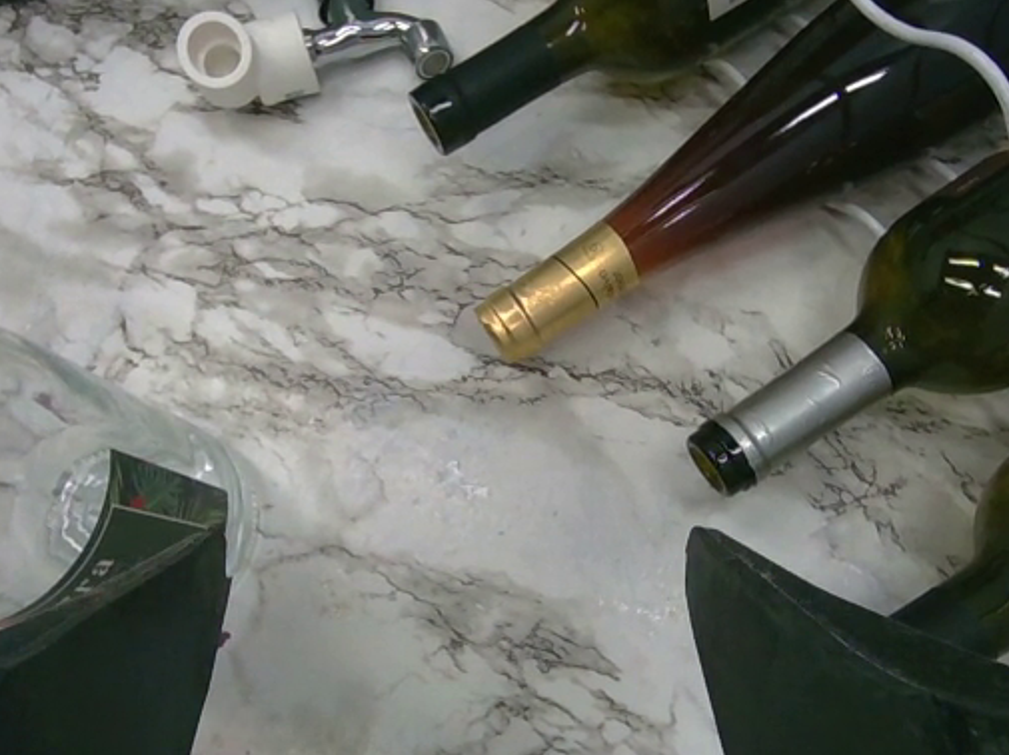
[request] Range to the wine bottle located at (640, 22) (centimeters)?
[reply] 31.2
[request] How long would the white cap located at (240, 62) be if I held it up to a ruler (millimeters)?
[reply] 58
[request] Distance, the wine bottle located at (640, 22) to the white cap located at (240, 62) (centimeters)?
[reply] 17.9
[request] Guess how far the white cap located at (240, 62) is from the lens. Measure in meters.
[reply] 0.354
